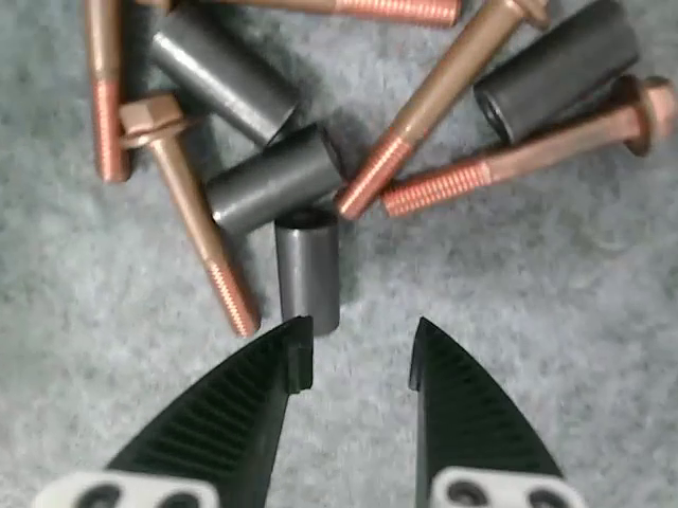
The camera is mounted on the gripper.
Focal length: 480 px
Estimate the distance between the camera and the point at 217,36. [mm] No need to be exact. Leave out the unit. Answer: 111
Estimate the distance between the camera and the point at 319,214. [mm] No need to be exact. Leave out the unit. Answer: 140
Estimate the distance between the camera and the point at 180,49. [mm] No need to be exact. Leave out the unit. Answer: 110
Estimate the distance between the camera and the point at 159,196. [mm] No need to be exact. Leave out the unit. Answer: 141
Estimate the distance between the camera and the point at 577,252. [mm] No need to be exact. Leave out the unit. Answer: 148
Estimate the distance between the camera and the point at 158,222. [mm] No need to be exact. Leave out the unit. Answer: 144
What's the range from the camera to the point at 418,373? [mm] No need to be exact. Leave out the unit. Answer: 112
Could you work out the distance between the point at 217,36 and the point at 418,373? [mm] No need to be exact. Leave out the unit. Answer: 91
